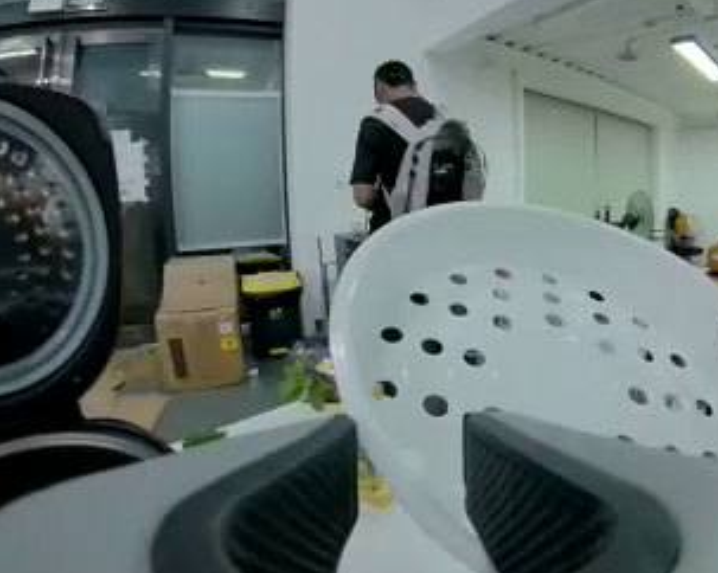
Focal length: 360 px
Input: Estimate the camera's range to the point at <159, 31>. I need it in meters. Tell me briefly.
Output: About 2.16 meters from the camera.
Input: How far from the camera would you say the point at <636, 254> is, in meters? Tell me briefly.
Output: 0.14 meters from the camera.
Input: How much is the distance from the point at <453, 15> to the point at <636, 254>, in meters? Tell me briefly.
Output: About 2.94 meters apart.
